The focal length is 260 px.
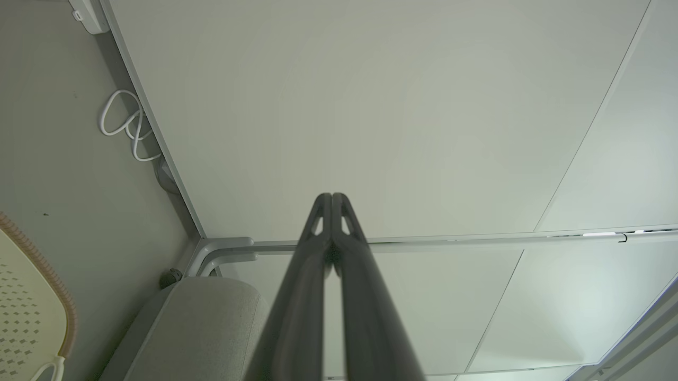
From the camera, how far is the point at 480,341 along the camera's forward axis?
1309mm

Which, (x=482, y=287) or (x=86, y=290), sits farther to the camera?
(x=482, y=287)

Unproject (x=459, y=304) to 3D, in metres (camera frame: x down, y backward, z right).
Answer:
(0.538, -1.129, 0.530)

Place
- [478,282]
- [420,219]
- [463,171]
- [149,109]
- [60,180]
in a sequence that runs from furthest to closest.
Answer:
[478,282]
[420,219]
[463,171]
[149,109]
[60,180]

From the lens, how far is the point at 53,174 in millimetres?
476

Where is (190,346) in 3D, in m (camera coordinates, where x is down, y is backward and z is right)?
(0.345, -0.531, -0.312)

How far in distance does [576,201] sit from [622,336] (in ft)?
3.927

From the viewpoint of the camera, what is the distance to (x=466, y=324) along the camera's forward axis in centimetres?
121.4

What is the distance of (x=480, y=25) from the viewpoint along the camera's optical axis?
22.32 inches

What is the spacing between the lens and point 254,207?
2.760 feet

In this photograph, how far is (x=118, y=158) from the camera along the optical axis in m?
0.637

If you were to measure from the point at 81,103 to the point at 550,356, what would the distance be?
2319 millimetres

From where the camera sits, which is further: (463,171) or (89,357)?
(463,171)

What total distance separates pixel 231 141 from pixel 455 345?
1.448 m

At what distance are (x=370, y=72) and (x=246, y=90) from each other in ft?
1.001

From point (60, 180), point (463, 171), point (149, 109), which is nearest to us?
point (60, 180)

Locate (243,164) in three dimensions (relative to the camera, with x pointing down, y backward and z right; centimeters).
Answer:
(-5.2, -75.0, -27.6)

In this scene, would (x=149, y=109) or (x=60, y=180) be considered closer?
(x=60, y=180)

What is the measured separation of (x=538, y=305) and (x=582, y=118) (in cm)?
88.0

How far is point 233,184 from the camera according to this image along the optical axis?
0.788 meters

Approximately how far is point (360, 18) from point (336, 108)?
0.205 meters

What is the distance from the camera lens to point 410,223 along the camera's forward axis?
2.928ft

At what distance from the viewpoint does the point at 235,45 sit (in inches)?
22.74
